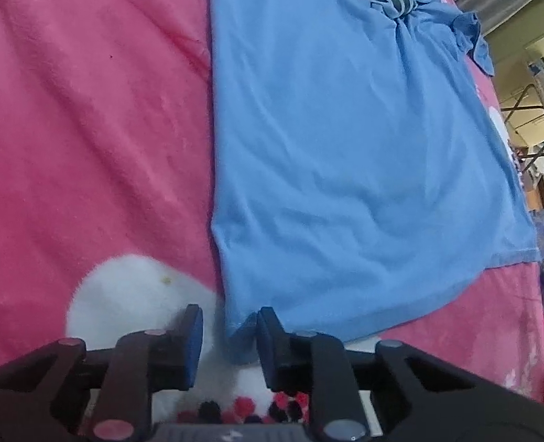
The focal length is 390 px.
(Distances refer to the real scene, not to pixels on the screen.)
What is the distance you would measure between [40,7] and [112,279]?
13.6 cm

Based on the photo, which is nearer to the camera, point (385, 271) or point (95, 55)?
point (95, 55)

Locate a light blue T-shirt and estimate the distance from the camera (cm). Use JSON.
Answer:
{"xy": [346, 139], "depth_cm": 25.2}

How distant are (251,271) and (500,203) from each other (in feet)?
1.166

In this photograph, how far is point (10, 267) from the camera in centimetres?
11.6

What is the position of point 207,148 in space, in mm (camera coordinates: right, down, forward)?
(-31, -35, 186)

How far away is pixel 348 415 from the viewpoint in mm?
65

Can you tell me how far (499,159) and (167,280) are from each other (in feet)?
1.467

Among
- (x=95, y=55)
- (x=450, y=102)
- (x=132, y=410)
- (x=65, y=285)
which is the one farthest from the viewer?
(x=450, y=102)

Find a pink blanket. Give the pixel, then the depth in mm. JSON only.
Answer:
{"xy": [43, 118], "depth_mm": 138}

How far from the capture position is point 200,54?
20.0 centimetres

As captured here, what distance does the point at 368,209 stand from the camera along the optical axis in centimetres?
24.5

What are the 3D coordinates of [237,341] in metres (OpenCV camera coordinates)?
(-0.014, 0.051, 0.164)

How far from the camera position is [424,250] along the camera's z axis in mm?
273

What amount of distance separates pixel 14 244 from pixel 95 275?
3.3cm

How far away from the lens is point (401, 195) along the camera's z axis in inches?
10.72

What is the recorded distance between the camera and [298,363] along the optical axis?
0.308 feet

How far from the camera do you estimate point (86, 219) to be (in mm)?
139

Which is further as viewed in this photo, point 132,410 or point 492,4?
point 492,4
